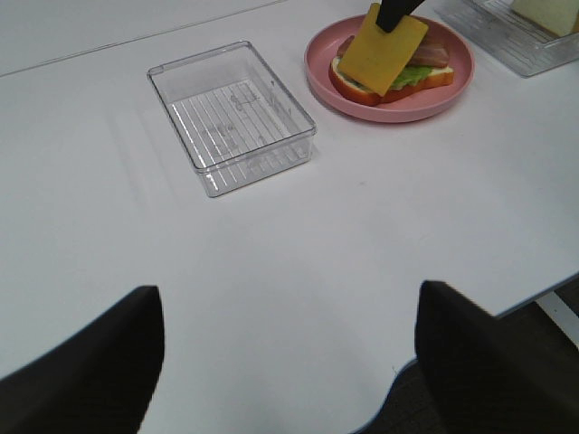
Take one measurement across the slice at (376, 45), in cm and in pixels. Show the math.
Real size ≈ 6.9 cm
Endpoints: (357, 34), (407, 62)
Size in the image = √((407 - 357)² + (62 - 34)²) = 57 px
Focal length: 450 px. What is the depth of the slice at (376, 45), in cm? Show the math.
Distance = focal length · real size / size in the image = 450 · 6.9 / 57 = 54.5 cm
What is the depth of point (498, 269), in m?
0.400
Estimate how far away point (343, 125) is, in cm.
53.3
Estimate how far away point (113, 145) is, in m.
0.523
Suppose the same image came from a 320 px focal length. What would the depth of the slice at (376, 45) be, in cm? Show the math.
Distance = focal length · real size / size in the image = 320 · 6.9 / 57 = 38.7 cm
